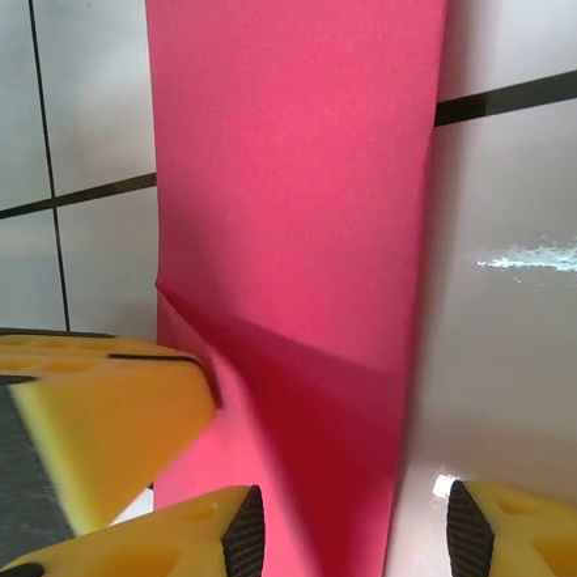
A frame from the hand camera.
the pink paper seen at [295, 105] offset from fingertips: left by 1.3 centimetres; up by 6.4 centimetres; forward by 5.1 centimetres
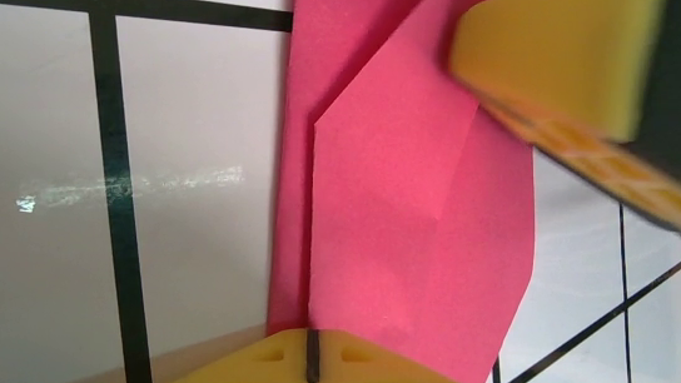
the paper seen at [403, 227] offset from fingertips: right by 2.1 centimetres; up by 1.2 centimetres; forward by 2.6 centimetres
